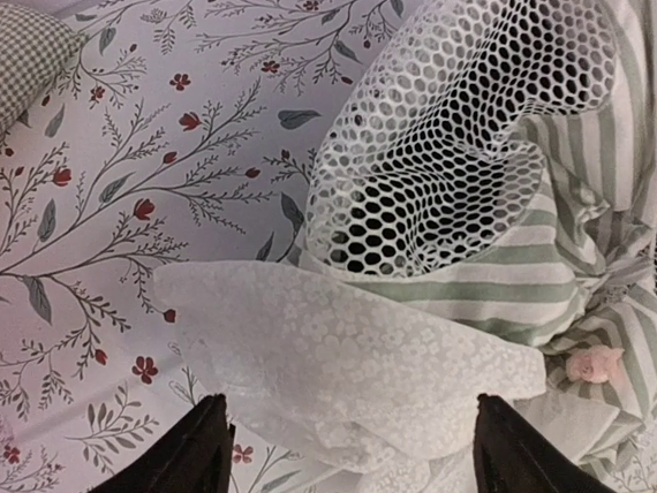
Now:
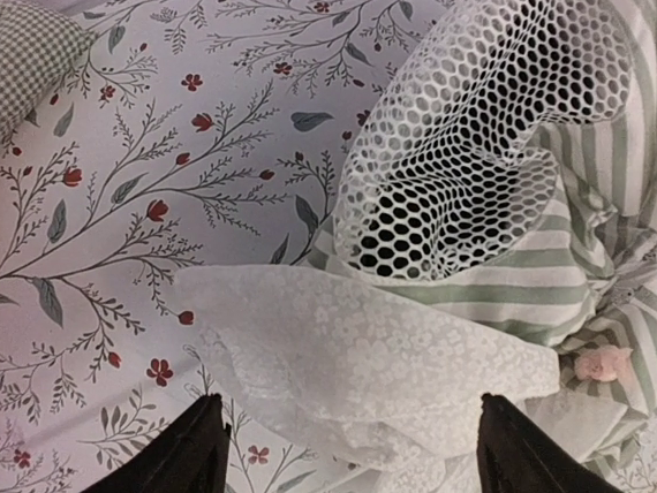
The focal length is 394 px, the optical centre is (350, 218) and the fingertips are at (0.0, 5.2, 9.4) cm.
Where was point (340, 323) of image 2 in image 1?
[308, 320]
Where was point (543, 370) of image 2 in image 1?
[525, 371]
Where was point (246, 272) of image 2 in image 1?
[218, 268]
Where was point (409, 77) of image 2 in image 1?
[381, 69]
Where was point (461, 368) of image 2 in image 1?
[436, 367]
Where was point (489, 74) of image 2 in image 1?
[468, 64]
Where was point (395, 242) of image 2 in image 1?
[367, 237]
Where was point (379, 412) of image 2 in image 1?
[350, 412]
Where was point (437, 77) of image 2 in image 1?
[411, 68]
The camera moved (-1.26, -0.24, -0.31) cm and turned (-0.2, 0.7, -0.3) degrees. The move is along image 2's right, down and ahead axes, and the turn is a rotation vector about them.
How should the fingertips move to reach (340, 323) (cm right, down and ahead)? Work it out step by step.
In image 1: (308, 320)
Lens distortion: small
With the camera's turn undone = (308, 320) rotated by (0.2, -0.7, 0.3) degrees = (303, 318)
Shift in x = 303 - 340 = -37 px
Pixels from centre = 303 - 350 = -47 px
Depth = (focal length * move right - pixels from centre * move ahead) / shift = (394 * (-1.26) - (-47) * (-0.31)) / (-37) = (-496.44 - 14.57) / (-37) = -511.01 / (-37) = 13.8 cm
Right of the camera = (x - centre x) * depth / focal length = (340 - 350) * 13.8 / 394 = -0.4 cm
Down from the camera = (y - centre y) * depth / focal length = (323 - 218) * 13.8 / 394 = 3.7 cm
From the fingertips = (right, down, depth) - fingertips = (-0.4, 3.7, 13.8) - (0.0, 5.2, 9.4) = (-0.4, -1.5, 4.4) cm
Between the fingers? no
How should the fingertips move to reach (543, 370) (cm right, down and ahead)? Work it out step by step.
In image 1: (525, 371)
Lens distortion: too large to triangulate
Depth by eye ≈ 14.5 cm
Right of the camera ≈ 8.2 cm
Down from the camera ≈ 6.5 cm
From the fingertips = (right, down, depth) - fingertips = (8.2, 6.5, 14.5) - (0.0, 5.2, 9.4) = (8.2, 1.3, 5.1) cm
Between the fingers? no
